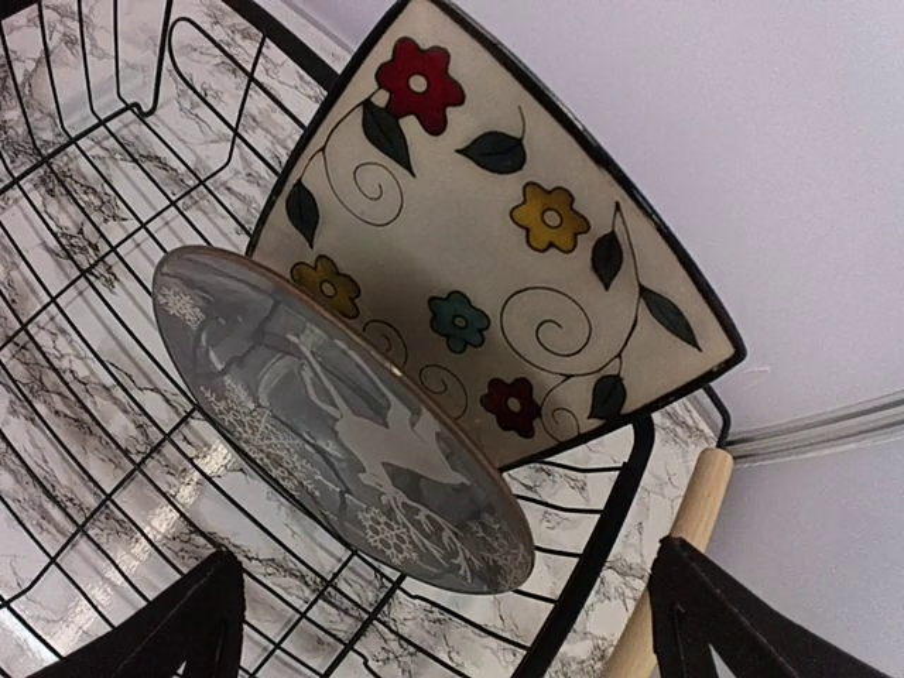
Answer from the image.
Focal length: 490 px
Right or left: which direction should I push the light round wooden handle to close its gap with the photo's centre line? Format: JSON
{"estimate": "left"}
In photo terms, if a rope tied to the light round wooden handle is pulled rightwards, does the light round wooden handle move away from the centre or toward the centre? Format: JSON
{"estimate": "away from the centre"}
